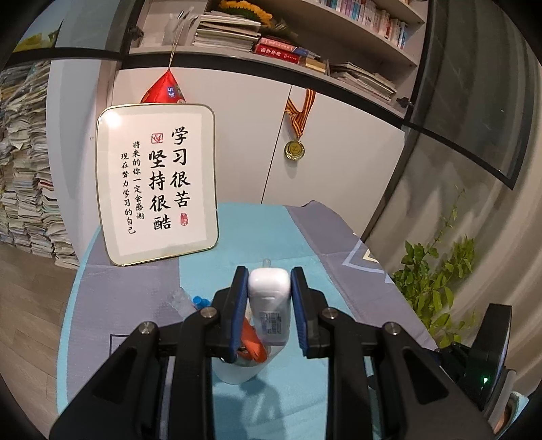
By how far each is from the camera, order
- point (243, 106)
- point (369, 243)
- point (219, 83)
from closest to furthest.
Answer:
1. point (219, 83)
2. point (243, 106)
3. point (369, 243)

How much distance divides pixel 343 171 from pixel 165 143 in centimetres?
62.2

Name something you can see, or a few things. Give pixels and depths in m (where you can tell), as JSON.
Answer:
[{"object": "framed calligraphy sign", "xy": [156, 193], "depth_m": 0.273}, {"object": "medal", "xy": [294, 149], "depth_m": 0.614}, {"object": "white plastic stationery case", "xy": [269, 305], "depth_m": 0.108}, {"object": "translucent pen cup", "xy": [237, 372]}]

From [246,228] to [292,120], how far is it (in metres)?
0.356

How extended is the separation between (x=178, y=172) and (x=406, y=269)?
651mm

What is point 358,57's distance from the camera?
68.2 centimetres

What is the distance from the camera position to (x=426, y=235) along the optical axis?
67.6 centimetres

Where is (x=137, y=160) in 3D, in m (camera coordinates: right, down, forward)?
(-0.195, -0.087, 0.246)

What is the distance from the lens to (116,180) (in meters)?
0.232

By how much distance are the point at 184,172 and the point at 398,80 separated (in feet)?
3.091

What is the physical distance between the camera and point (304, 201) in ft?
2.497

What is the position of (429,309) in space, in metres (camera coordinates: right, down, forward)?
(0.556, 0.315, 0.530)

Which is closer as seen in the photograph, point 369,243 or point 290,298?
point 290,298

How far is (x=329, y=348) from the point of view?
6.3 cm

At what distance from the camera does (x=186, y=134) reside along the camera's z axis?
282mm

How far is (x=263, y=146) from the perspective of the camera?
60.1 centimetres

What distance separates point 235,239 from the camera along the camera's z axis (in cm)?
38.3

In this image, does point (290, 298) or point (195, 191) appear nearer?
point (290, 298)
